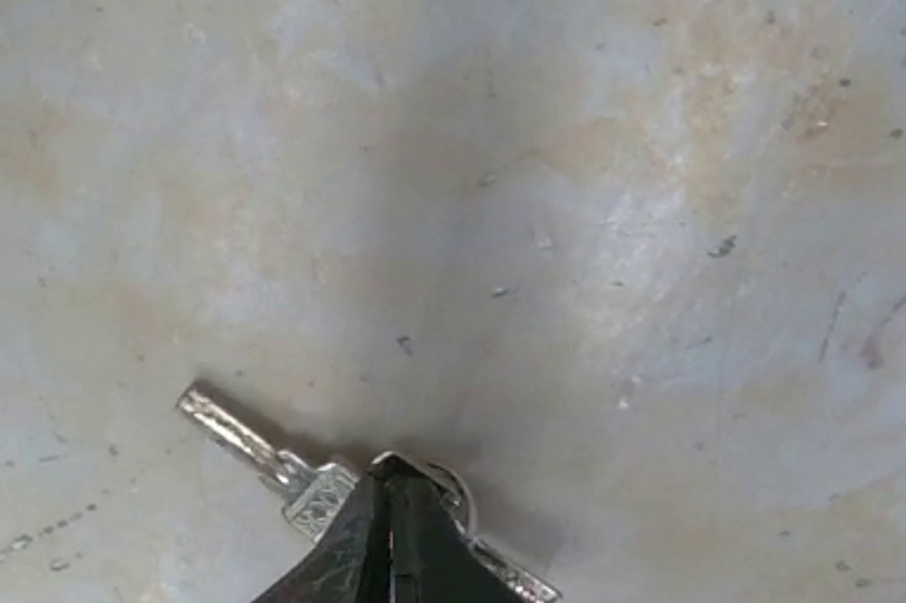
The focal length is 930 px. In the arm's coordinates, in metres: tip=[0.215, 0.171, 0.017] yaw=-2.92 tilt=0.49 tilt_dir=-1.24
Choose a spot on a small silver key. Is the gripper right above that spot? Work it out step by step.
Small silver key: at (237, 424)
Going straight down, the gripper lands at: (401, 468)
Gap right in the picture ≈ -0.027 m
Gap up in the picture ≈ 0.008 m
Picture right, in the arm's axes = (cos(yaw), sin(yaw)) = (cos(-2.92), sin(-2.92)) = (-0.976, -0.220)
Picture up, in the arm's axes = (-sin(yaw), cos(yaw)) = (0.220, -0.976)
Move = gap right × picture right + gap up × picture up = -0.027 × (-0.976, -0.220) + 0.008 × (0.220, -0.976) = (0.028, -0.002) m
Goal = tip + move = (0.215, 0.171) + (0.028, -0.002) = (0.243, 0.169) m
Length of the move = √(0.028² + (-0.002)²) = 0.028 m
Lined up (within 0.02 m)? 0.028 ≥ 0.02, so no
